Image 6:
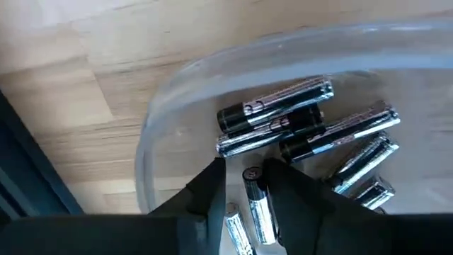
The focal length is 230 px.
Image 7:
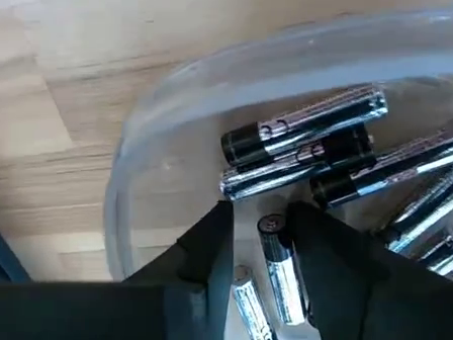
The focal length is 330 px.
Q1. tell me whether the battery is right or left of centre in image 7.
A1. Right

